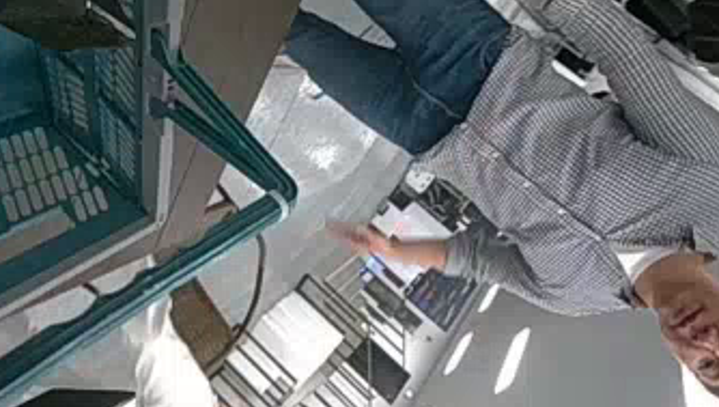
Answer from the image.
Range to pixel (1, 375)?
=> Estimated at 18.2 cm.
What's the as-the-crow-flies distance from pixel (48, 113) to the handle at (227, 132)?
=> approx 24.3 cm
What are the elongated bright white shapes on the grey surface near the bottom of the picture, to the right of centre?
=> They are ceiling lights.
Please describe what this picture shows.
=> The picture shows a tilted view of an indoor workspace, with a teal slotted plastic container on the left and a person in a checked shirt and jeans on the right.
What depth does the camera see the handle at (227, 132) at?
=> The camera is 27.1 cm from the handle at (227, 132).
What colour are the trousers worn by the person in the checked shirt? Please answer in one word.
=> Blue
